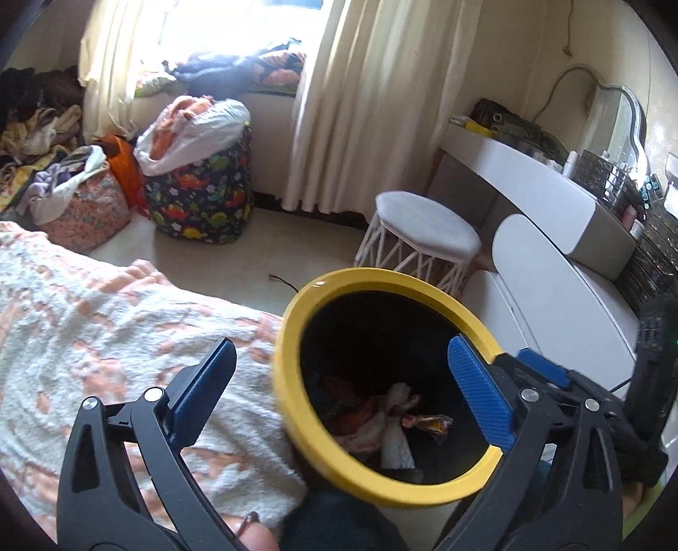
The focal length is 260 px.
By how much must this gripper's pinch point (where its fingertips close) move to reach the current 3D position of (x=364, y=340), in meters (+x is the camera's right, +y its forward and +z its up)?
(0.037, 0.224, -0.063)

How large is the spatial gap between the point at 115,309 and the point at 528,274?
0.753 meters

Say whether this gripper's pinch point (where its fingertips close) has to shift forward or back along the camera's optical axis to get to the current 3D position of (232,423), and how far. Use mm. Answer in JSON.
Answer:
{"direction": "forward", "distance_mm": 37}

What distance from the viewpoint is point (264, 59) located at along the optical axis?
36.90 inches

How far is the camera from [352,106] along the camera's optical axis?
96.5 centimetres

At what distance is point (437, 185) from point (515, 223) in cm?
72.5

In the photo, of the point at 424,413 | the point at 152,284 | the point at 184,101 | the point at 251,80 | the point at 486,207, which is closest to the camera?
the point at 152,284

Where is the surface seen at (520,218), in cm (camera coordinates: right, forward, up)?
(47.3, 54.9, 13.3)

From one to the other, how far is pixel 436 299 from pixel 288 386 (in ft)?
0.759

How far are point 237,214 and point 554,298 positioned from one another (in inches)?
46.25

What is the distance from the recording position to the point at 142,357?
0.602 feet

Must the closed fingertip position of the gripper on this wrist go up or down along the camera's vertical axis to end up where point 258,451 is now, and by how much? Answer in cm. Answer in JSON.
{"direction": "down", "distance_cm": 10.8}

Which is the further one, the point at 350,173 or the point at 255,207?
the point at 255,207

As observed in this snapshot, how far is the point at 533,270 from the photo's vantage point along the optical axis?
1.590 ft

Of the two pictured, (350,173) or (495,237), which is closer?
(495,237)

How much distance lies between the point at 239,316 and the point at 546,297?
577mm

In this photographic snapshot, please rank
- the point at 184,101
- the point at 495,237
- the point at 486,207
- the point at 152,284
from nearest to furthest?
1. the point at 152,284
2. the point at 495,237
3. the point at 184,101
4. the point at 486,207

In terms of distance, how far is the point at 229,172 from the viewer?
92.3 cm

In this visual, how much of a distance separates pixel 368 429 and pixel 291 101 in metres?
1.270

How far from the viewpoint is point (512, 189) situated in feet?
1.925

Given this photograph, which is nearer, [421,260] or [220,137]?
[421,260]

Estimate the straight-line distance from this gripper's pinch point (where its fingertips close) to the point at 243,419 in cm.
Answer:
12.3

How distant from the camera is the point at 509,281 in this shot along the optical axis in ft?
1.867

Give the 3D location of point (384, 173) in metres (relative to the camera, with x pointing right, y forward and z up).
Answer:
(0.216, 1.170, 0.458)

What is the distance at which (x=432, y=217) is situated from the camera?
759mm

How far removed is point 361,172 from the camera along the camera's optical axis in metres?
1.202

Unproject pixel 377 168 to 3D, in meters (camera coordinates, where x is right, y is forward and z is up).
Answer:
(0.187, 1.175, 0.484)
